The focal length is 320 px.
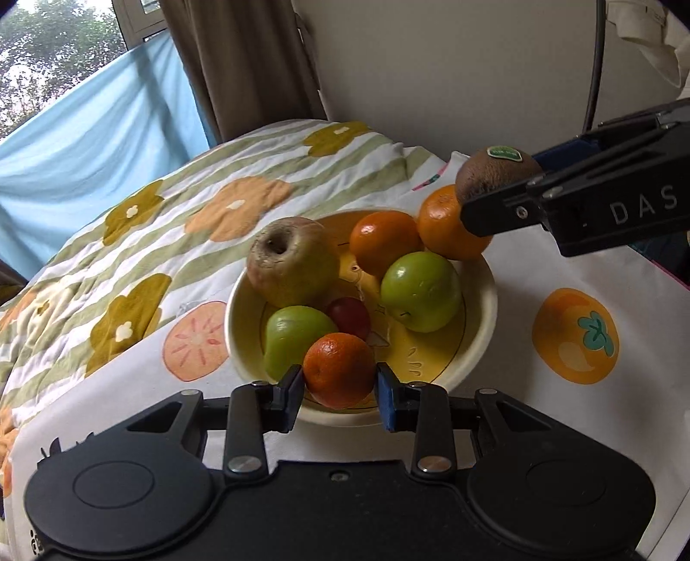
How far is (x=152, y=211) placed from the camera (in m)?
0.871

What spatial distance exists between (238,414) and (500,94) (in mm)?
876

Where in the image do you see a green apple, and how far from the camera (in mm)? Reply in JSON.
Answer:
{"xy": [421, 291], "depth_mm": 199}

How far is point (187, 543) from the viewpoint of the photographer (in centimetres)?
3.8

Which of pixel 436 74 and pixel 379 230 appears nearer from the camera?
pixel 379 230

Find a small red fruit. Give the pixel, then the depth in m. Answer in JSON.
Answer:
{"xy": [350, 315], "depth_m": 0.223}

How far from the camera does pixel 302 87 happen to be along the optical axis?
1.199m

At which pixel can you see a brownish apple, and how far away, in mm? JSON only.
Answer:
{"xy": [292, 261], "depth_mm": 221}

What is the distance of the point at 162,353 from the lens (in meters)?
0.270

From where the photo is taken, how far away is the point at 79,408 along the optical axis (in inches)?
9.52

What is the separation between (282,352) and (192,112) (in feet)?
4.795

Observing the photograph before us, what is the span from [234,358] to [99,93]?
4.823 feet

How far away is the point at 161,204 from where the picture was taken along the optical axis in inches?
34.64

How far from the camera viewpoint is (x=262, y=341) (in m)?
0.247

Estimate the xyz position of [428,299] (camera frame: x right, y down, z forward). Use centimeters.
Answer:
(5.6, 0.0, 19.9)

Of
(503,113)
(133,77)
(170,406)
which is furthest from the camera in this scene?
(133,77)

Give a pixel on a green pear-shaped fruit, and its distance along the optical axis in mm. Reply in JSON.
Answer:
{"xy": [290, 337], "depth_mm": 192}

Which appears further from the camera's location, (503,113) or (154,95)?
(154,95)

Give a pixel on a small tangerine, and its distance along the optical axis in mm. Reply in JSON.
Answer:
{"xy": [339, 370], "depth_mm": 137}

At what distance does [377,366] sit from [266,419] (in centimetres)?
5.9

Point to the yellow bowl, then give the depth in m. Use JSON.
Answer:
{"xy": [483, 315], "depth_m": 0.199}

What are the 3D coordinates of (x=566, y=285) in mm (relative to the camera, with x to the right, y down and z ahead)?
(200, -12, 233)

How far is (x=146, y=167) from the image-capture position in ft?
3.911
